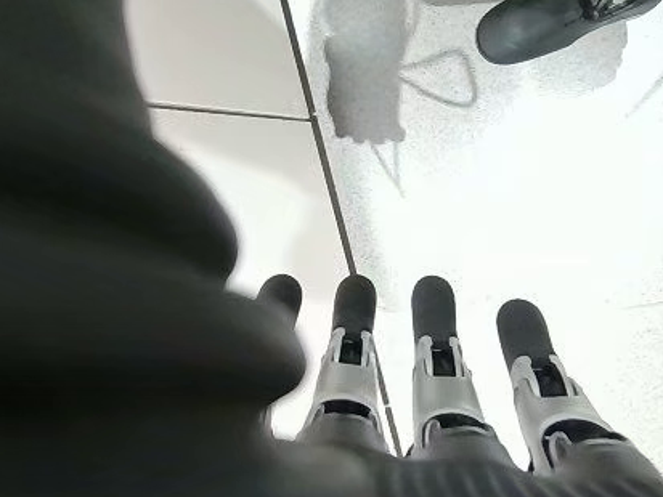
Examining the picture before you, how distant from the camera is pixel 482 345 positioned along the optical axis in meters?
0.59

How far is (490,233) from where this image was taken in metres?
0.56

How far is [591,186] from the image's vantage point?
1.708 ft

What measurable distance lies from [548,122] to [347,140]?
0.22m

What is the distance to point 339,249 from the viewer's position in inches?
20.64

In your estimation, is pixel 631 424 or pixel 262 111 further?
pixel 631 424

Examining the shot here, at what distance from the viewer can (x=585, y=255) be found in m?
0.54

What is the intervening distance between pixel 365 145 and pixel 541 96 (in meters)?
0.20

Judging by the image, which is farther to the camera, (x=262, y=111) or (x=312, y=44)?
(x=312, y=44)

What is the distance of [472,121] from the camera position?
1.773 feet

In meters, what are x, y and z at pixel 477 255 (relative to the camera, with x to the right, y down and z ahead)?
(0.175, 0.009, 0.568)

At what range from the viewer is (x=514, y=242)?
1.815 ft

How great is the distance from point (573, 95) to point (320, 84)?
0.28m

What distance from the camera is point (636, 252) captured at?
0.52 meters

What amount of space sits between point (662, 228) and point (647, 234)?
0.01 meters

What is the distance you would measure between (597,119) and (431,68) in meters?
0.18

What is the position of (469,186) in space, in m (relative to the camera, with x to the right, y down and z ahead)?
(0.160, -0.071, 0.555)

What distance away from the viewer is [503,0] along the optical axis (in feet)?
1.67

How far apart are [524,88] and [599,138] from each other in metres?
0.10

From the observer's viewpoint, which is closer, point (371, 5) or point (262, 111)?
point (262, 111)

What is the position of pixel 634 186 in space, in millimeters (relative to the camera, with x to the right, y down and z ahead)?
(325, -66, 509)
